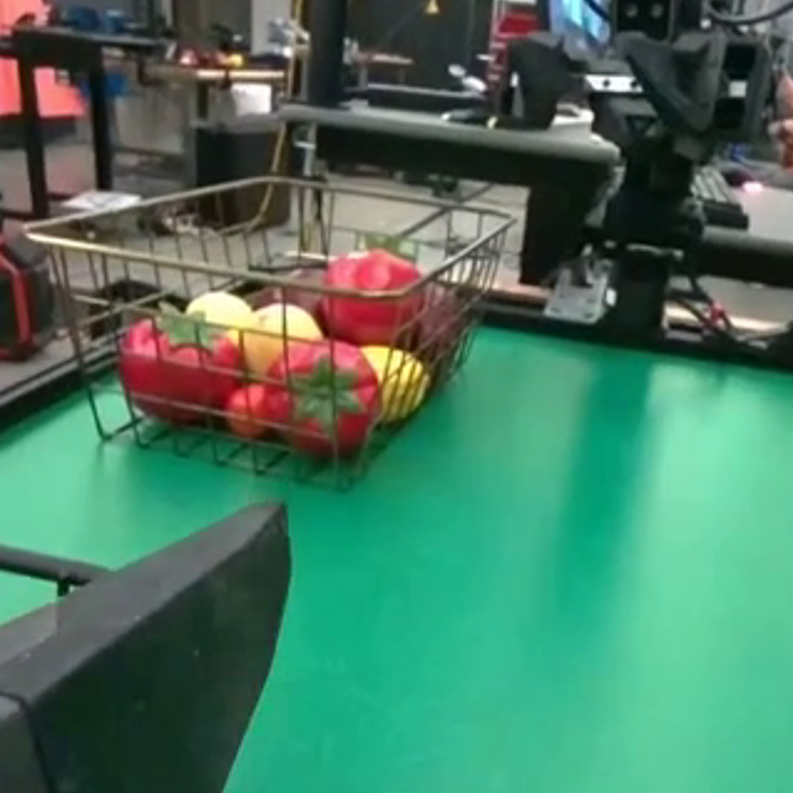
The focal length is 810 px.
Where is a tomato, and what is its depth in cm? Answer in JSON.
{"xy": [321, 374], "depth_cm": 45.9}
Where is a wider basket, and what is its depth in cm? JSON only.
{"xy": [272, 386], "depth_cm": 46.9}
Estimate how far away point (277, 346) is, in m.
0.479
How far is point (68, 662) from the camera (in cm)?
6.3
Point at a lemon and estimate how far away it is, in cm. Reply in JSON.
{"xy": [398, 371], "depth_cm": 52.2}
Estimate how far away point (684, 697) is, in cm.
33.0
